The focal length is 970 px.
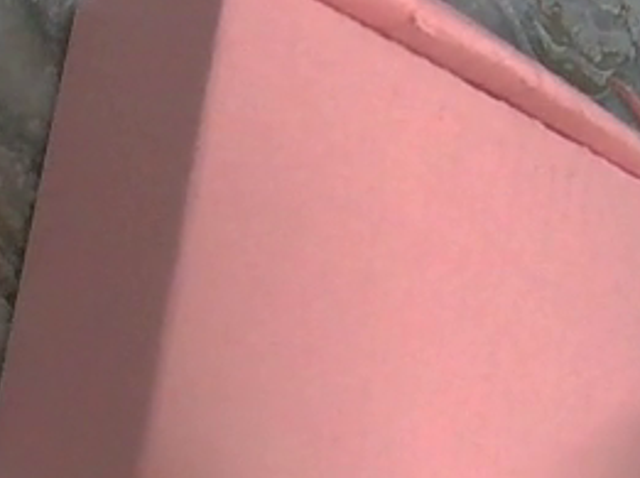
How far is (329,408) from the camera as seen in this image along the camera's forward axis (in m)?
0.112

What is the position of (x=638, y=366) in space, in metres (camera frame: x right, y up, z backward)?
(0.052, -0.021, -0.162)

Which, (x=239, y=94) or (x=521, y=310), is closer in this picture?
(x=239, y=94)

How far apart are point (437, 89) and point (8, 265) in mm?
61

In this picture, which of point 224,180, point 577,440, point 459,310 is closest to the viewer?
point 224,180

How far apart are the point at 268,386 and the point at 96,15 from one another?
5.5 centimetres

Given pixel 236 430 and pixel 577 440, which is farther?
pixel 577 440

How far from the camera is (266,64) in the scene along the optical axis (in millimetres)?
106

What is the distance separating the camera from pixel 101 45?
123 mm

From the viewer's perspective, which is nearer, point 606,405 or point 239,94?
point 239,94

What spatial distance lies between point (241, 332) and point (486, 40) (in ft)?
0.177

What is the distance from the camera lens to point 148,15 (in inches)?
4.52

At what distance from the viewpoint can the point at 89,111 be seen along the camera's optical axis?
0.121 metres

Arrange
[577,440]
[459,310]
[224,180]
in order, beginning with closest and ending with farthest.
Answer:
[224,180] → [459,310] → [577,440]

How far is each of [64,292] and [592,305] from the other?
0.081 metres

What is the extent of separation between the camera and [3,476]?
11.6 centimetres

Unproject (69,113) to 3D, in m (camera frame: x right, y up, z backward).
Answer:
(-0.033, 0.016, -0.126)

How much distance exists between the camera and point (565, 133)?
146 millimetres

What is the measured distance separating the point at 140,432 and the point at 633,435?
0.317 ft

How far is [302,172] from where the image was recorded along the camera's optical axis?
11.0cm

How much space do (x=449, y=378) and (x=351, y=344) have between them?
1.9 cm

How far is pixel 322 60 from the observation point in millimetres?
112

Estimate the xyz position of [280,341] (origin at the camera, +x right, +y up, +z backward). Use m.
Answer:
(-0.005, -0.012, -0.107)
